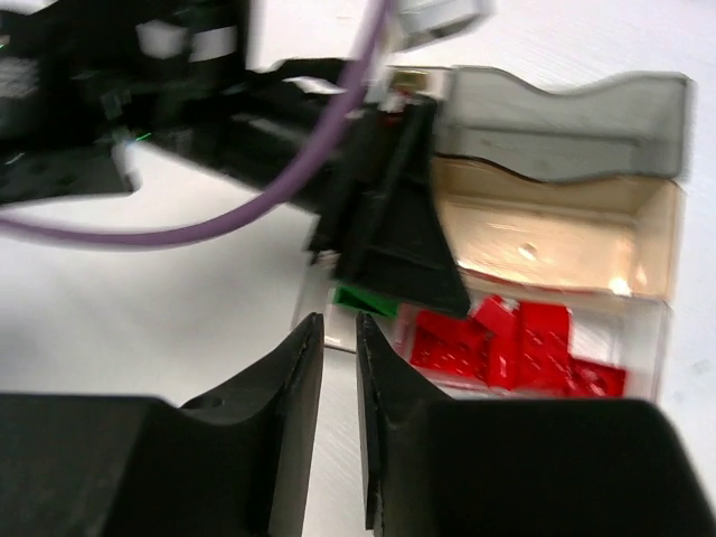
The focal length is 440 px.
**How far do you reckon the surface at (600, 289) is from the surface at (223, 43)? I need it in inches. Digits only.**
12.0

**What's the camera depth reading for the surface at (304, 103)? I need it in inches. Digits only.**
8.3

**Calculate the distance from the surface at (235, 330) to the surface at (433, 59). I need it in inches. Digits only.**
12.4

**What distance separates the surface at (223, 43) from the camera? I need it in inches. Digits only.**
6.7

